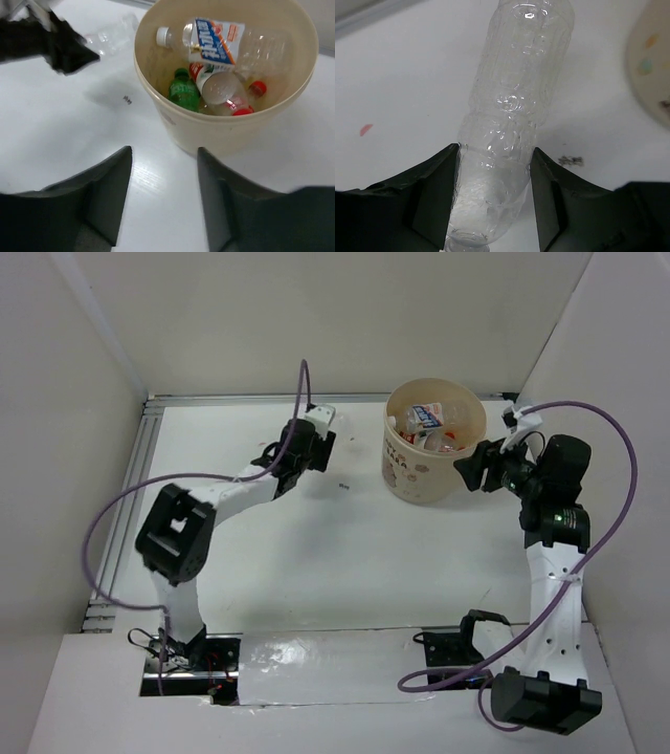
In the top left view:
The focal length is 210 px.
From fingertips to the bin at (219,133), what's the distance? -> ~131 millimetres
